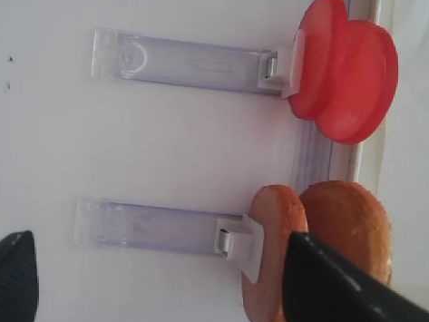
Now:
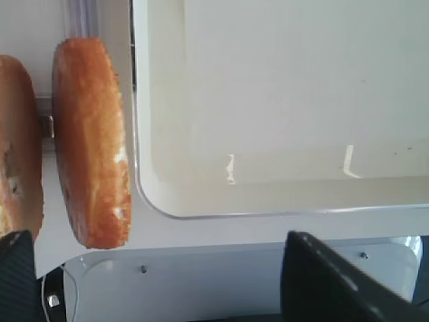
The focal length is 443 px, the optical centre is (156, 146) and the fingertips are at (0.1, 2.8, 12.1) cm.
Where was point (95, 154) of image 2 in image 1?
[376, 256]
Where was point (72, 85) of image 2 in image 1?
[351, 209]
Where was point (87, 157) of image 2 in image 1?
[369, 257]
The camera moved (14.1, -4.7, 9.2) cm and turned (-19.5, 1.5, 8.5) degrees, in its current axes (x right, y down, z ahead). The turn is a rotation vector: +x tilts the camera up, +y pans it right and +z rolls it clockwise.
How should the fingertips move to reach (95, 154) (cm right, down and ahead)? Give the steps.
Match in image 1: (376, 256)
Lens distortion: small
Without the rotation = (376, 256) rotated by (19.5, -1.5, -8.5) degrees = (361, 71)
Disparity in x = 361 - 95 = 266 px
Pixels from centre = 361 - 156 = 205 px
Depth = (focal length * move right - pixels from centre * move ahead) / disparity = (443 * 14.1 - 205 * 9.2) / 266 = (6246.3 - 1886) / 266 = 4360.3 / 266 = 16.4 cm
Right of the camera = (x - centre x) * depth / focal length = (95 - 156) * 16.4 / 443 = -2.3 cm
Down from the camera = (y - centre y) * depth / focal length = (154 - 146) * 16.4 / 443 = 0.3 cm
From the fingertips = (right, down, depth) - fingertips = (-2.3, 0.3, 16.4) - (0.1, 2.8, 12.1) = (-2.4, -2.5, 4.3) cm
Between the fingers? no
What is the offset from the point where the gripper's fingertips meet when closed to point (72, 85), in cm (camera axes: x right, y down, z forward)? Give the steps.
Match in image 1: (351, 209)
Lens distortion: small
Without the rotation = (351, 209) rotated by (19.5, -1.5, -8.5) degrees = (337, 28)
Disparity in x = 337 - 72 = 265 px
Pixels from centre = 337 - 156 = 181 px
Depth = (focal length * move right - pixels from centre * move ahead) / disparity = (443 * 14.1 - 181 * 9.2) / 265 = (6246.3 - 1665.2) / 265 = 4581.1 / 265 = 17.3 cm
Right of the camera = (x - centre x) * depth / focal length = (72 - 156) * 17.3 / 443 = -3.3 cm
Down from the camera = (y - centre y) * depth / focal length = (85 - 146) * 17.3 / 443 = -2.4 cm
From the fingertips = (right, down, depth) - fingertips = (-3.3, -2.4, 17.3) - (0.1, 2.8, 12.1) = (-3.4, -5.2, 5.2) cm
Between the fingers? no
